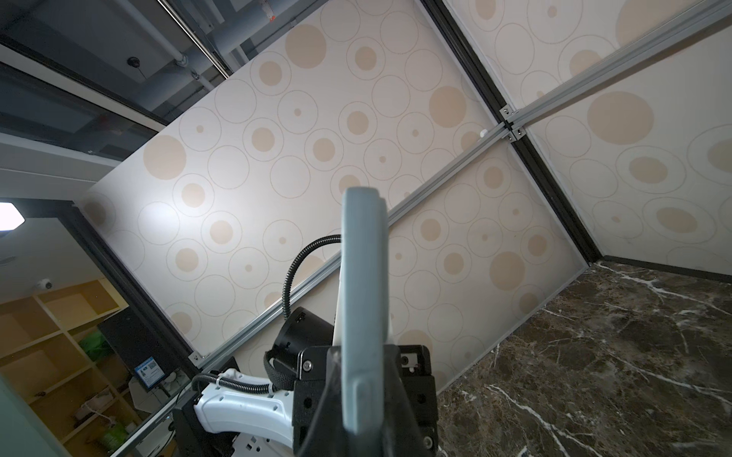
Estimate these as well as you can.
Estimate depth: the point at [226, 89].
It's roughly 65.1 cm from the lens.

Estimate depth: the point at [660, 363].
The point at [660, 363] sits about 41.7 cm away.

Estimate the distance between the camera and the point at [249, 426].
It's roughly 30.9 cm from the lens.

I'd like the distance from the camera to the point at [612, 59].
Its depth is about 41.5 cm.

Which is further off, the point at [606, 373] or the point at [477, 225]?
Probably the point at [477, 225].

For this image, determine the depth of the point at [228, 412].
Roughly 32.2 cm.

